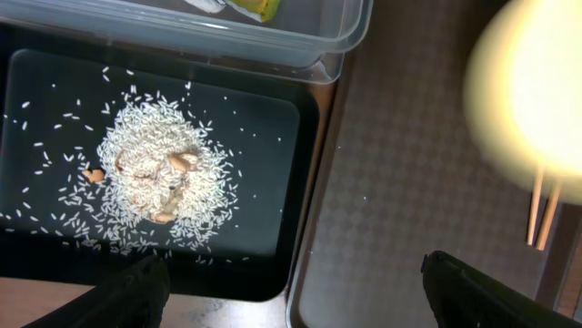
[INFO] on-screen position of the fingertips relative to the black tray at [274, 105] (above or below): below
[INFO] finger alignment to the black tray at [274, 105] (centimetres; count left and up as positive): [1.7, 0.1]
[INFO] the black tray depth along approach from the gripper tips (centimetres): 20.0
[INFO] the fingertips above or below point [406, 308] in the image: above
